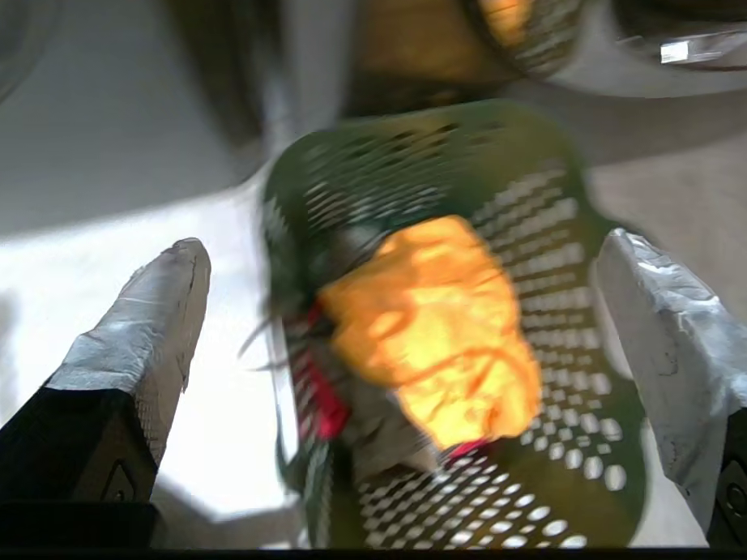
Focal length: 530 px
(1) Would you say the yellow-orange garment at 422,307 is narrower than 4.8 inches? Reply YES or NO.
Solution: NO
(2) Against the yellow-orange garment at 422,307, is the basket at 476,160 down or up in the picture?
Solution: Up
